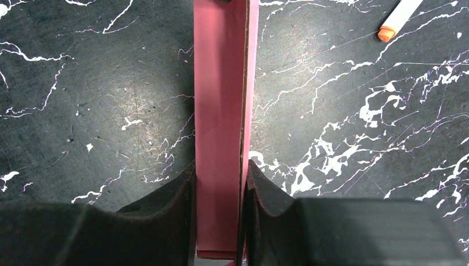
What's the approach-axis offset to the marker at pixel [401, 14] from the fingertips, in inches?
Roughly 4.1 inches ahead of the tips.

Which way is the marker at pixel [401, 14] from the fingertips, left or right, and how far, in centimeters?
From here, 13.7 centimeters right.

